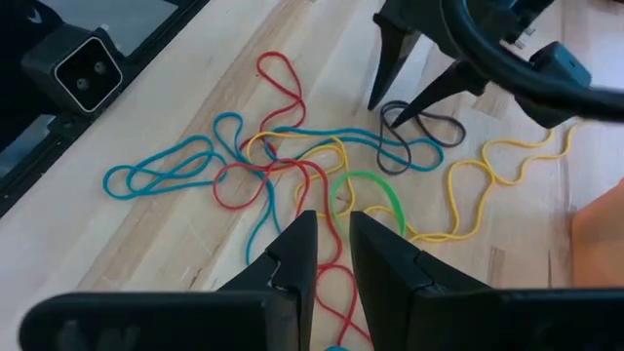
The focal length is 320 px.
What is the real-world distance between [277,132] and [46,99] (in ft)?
0.552

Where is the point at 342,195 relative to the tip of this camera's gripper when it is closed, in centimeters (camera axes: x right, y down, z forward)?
(1.4, -0.2, 13.1)

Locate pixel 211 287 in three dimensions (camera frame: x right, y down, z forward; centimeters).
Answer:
(-6.3, 7.2, 20.0)

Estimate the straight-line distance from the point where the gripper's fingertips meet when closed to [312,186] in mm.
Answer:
132

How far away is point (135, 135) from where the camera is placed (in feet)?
0.804

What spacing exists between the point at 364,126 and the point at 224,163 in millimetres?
120

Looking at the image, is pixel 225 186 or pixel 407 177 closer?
pixel 225 186

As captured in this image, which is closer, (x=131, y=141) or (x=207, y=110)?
(x=131, y=141)

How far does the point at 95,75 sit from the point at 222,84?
9.4cm

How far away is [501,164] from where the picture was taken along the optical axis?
0.888 ft

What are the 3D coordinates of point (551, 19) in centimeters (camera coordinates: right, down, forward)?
(29.3, -18.8, 38.2)

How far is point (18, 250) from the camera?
19.8cm

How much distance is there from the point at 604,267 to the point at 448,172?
11.5 cm

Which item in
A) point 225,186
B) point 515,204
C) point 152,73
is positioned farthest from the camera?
point 152,73

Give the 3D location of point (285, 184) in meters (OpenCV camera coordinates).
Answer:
(-0.019, 0.008, 0.239)

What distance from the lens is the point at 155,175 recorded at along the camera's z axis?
0.230m

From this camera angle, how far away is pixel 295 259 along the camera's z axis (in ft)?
0.227

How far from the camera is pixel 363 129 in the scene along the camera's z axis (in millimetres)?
272

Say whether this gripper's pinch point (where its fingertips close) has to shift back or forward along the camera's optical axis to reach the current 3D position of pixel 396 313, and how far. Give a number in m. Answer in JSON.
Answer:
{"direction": "back", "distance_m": 0.039}

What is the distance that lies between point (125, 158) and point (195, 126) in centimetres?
5.6

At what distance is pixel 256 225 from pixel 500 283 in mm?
176

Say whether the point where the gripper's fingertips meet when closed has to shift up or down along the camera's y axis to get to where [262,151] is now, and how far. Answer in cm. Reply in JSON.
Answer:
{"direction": "up", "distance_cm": 3.6}

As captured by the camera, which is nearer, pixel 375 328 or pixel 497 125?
pixel 375 328

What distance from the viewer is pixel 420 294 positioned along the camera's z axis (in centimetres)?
5.9

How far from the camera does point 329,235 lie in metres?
0.224

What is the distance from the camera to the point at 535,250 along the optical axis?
0.237 metres

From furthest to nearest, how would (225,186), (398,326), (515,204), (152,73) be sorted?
(152,73)
(515,204)
(225,186)
(398,326)
